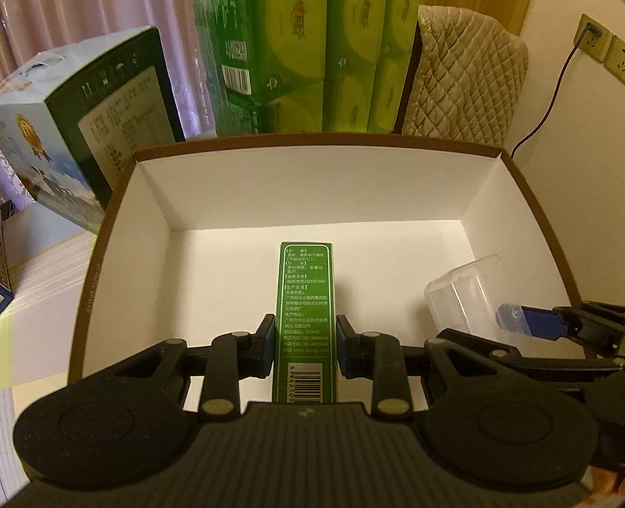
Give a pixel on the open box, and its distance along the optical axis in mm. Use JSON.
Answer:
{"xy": [314, 149], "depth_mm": 228}

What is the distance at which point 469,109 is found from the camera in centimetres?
50.3

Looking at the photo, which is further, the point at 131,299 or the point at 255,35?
the point at 131,299

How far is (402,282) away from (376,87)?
226 mm

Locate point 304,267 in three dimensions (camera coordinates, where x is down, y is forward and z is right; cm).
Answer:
(0.7, 15.7, -0.4)

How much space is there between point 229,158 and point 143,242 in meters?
0.103

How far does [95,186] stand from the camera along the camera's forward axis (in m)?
0.197

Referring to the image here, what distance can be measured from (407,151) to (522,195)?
11.5cm

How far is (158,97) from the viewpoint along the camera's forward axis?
22.6cm

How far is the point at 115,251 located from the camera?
18.0cm

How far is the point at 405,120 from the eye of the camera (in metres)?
0.454

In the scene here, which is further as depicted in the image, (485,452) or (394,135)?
(394,135)

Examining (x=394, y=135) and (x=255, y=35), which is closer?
(x=255, y=35)

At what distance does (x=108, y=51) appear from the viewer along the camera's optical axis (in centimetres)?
14.8

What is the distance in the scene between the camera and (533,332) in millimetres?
151

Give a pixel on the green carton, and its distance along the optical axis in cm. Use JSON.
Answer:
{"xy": [307, 311], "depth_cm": 14.4}

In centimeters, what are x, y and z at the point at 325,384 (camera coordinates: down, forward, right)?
(5.9, 12.6, 0.6)

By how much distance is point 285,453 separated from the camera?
0.156ft

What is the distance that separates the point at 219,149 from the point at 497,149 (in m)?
0.252
